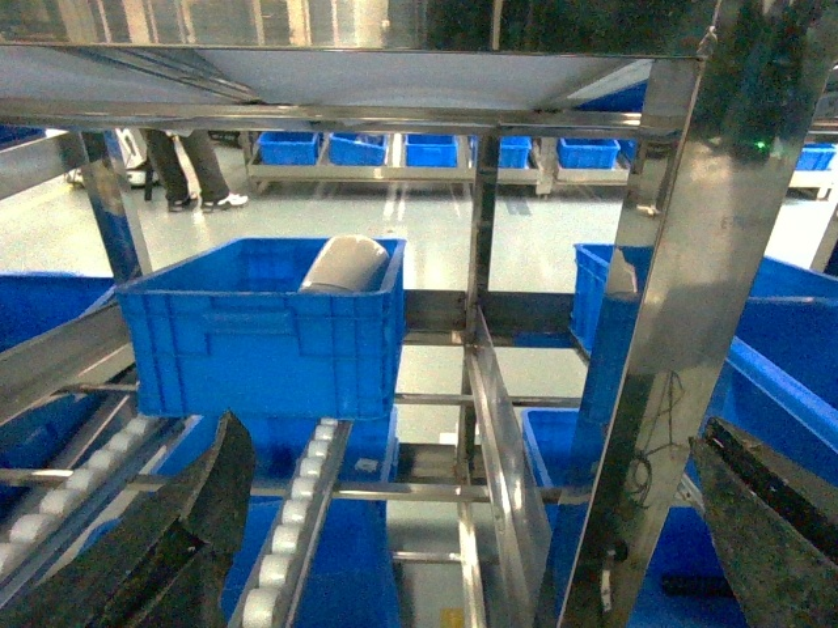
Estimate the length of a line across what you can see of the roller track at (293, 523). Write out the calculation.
Physical size: about 4.5 cm
Opposite edges: (276, 518), (320, 532)
Apparent size = sqrt((320 - 276)^2 + (532 - 518)^2) = 46 px
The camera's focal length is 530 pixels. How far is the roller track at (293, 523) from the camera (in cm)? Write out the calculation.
Distance from the camera = focal length * physical size / apparent size = 530 * 4.5 / 46 = 51.8 cm
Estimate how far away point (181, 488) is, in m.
0.082
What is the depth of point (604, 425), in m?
0.231
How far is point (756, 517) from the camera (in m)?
0.079
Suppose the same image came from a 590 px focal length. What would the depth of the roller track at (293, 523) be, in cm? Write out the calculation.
Distance from the camera = focal length * physical size / apparent size = 590 * 4.5 / 46 = 57.7 cm
